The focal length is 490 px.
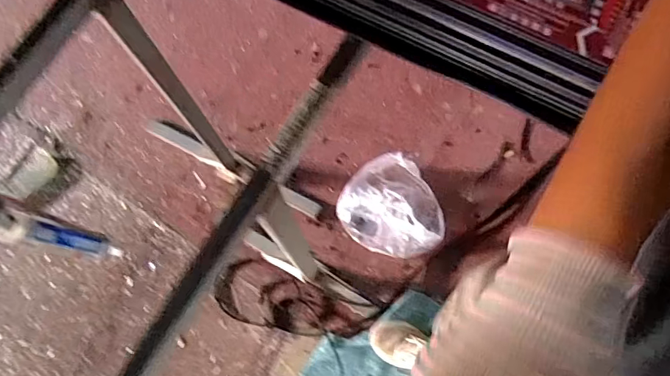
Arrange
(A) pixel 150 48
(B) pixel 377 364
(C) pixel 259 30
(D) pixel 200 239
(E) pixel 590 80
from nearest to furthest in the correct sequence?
(E) pixel 590 80
(A) pixel 150 48
(B) pixel 377 364
(D) pixel 200 239
(C) pixel 259 30

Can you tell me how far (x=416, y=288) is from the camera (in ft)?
4.472

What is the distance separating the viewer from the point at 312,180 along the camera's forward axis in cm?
145.6

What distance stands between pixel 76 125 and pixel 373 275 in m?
1.051

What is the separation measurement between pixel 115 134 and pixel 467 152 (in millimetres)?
1107

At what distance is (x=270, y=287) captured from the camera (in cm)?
136.4

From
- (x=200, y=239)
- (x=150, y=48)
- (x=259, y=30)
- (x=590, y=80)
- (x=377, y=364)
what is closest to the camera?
(x=590, y=80)

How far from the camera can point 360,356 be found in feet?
4.294

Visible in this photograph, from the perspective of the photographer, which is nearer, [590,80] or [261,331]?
[590,80]

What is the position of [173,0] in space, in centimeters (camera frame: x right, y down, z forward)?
(-55.6, -64.6, 167.2)

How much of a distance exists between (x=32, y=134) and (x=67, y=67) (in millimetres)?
247

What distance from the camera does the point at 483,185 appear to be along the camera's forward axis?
4.801 feet

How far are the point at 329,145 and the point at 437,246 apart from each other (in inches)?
17.27

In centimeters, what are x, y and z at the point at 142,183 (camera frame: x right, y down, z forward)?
(-58.9, -1.4, 148.8)

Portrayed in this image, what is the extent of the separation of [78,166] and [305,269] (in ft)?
2.592

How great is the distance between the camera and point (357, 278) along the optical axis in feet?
4.506

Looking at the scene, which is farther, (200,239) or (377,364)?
(200,239)

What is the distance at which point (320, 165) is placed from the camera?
146.1 cm

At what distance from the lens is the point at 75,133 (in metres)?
1.543

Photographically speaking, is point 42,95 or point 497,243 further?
point 42,95

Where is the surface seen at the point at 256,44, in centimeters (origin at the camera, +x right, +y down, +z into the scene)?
(-26.7, -48.9, 165.7)

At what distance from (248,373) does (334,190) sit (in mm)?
566

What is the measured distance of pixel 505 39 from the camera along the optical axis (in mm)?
485
